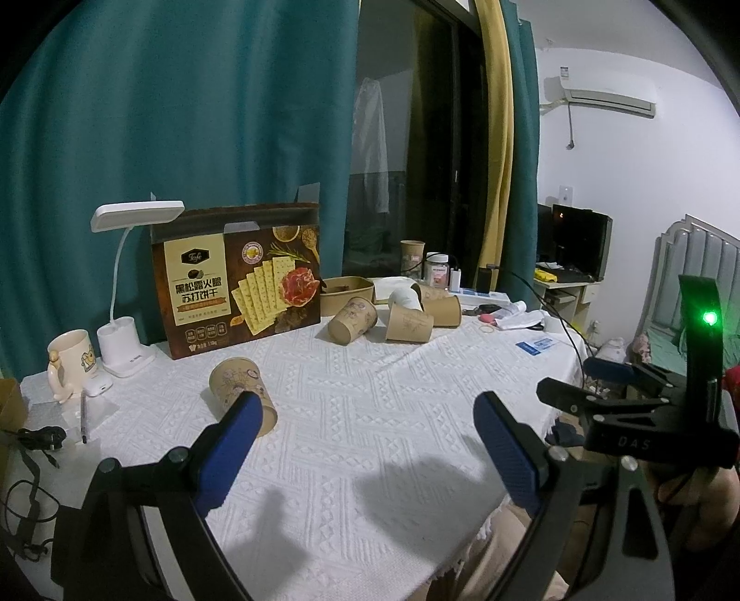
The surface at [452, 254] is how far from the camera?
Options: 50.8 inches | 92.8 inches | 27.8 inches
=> 50.8 inches
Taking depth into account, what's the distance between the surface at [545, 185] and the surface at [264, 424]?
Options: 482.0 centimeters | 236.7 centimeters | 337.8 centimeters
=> 236.7 centimeters
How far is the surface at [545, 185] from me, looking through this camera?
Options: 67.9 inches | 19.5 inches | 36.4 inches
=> 67.9 inches
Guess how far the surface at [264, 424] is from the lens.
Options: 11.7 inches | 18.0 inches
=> 11.7 inches
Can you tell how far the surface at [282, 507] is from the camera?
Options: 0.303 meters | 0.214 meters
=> 0.214 meters
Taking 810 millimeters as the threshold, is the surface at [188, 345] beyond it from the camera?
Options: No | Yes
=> No
